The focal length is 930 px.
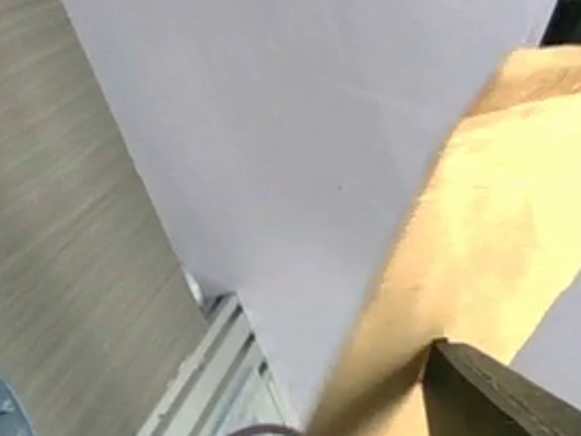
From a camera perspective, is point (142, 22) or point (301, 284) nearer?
point (142, 22)

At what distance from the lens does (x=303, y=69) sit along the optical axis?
2.452ft

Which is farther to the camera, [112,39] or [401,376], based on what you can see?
[112,39]

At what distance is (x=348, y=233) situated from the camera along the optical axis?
0.79 m

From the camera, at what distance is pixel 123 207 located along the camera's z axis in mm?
705

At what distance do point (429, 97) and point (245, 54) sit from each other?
0.15m

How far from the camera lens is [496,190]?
0.13 metres

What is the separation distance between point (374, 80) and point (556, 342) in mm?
263

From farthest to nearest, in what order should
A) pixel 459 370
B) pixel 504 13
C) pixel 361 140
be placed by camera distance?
pixel 361 140 > pixel 504 13 > pixel 459 370

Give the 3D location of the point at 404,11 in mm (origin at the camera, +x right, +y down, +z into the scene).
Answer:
(83, -154, 712)

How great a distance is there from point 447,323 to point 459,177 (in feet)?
0.10

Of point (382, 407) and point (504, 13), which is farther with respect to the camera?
point (504, 13)

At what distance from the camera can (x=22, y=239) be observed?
58.4 centimetres

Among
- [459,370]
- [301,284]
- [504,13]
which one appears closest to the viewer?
[459,370]

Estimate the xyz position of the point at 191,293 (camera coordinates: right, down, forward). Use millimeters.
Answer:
(-84, 63, 771)

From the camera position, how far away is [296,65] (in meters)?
0.75

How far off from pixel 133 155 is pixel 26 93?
13.7 centimetres

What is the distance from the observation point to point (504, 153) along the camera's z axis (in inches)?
5.07

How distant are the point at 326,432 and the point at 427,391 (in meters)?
0.03

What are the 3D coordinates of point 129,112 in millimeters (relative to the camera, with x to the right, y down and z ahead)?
(-134, -86, 759)

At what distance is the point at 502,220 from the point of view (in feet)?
0.46

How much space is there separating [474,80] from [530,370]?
252 millimetres

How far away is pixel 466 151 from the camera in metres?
0.12
